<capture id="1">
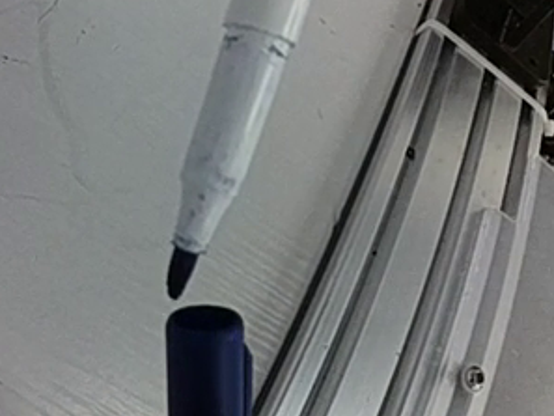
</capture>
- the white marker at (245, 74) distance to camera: 8 cm
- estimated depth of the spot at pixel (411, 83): 30 cm
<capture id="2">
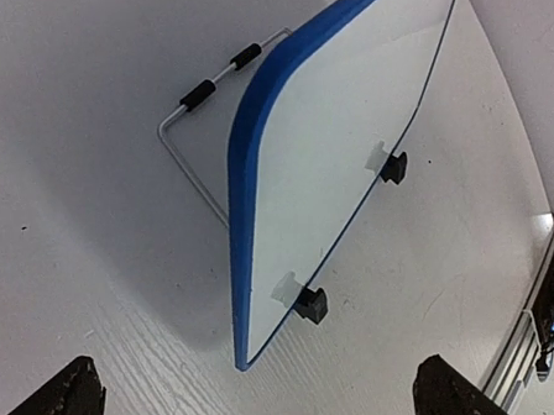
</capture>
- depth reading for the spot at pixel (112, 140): 24 cm
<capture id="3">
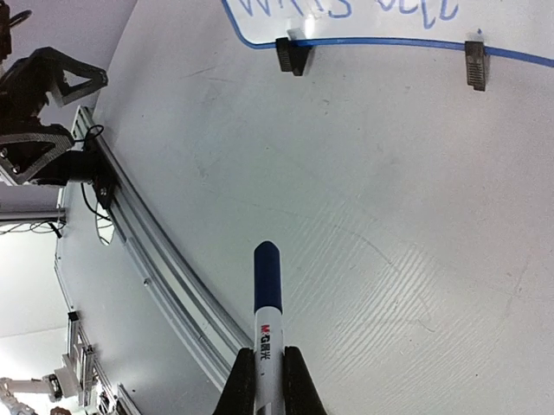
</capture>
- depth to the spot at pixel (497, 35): 13 cm
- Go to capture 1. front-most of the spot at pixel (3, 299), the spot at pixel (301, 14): the spot at pixel (301, 14)
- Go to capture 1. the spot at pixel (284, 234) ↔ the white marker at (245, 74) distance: 18 cm
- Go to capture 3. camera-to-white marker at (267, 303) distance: 11 cm
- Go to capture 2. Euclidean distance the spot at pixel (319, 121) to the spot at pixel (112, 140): 16 cm
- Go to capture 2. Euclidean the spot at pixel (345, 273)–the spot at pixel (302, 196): 20 cm
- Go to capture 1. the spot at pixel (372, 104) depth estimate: 30 cm
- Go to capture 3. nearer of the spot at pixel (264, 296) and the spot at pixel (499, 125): the spot at pixel (264, 296)
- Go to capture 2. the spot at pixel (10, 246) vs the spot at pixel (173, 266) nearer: the spot at pixel (10, 246)
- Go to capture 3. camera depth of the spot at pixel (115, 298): 51 cm
